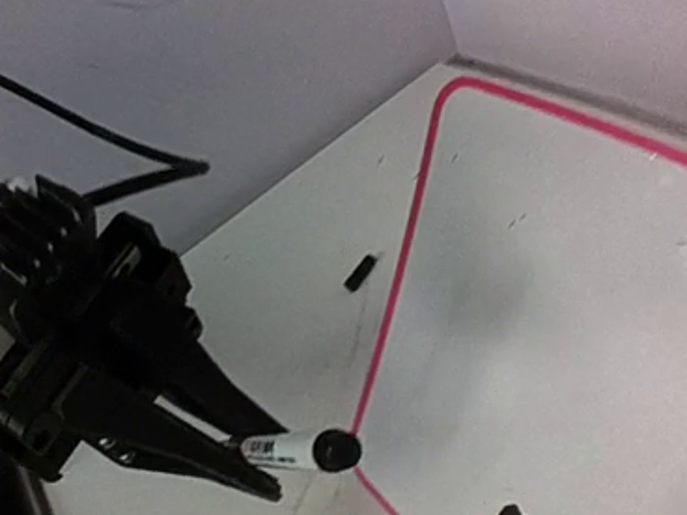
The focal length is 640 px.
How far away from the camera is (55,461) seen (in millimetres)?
223

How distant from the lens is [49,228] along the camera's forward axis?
0.148 metres

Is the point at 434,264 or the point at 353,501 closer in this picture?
the point at 434,264

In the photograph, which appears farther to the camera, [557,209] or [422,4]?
[422,4]

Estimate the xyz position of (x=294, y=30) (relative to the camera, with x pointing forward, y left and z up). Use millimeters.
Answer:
(751, 55, 277)

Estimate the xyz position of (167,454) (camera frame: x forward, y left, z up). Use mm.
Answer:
(198, 56, -65)

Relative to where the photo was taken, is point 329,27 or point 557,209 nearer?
point 557,209

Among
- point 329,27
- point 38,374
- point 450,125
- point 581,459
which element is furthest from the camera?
point 329,27

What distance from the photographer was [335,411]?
522mm

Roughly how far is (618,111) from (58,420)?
2.228 ft

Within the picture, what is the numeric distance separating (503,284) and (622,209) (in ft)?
0.264

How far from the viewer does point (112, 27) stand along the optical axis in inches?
24.41

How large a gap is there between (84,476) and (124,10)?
48.1cm

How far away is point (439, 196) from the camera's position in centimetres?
35.8

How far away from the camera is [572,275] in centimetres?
29.3

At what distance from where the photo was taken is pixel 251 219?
75.9 centimetres

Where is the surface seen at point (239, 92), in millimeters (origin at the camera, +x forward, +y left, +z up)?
(741, 120, 197)

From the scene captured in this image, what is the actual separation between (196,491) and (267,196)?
387mm

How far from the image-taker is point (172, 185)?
2.416 ft

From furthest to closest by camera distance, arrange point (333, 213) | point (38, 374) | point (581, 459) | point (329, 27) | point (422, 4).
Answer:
point (422, 4) → point (329, 27) → point (333, 213) → point (581, 459) → point (38, 374)

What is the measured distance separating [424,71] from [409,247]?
0.584 meters

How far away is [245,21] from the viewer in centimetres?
70.9

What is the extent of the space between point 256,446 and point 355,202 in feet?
1.738
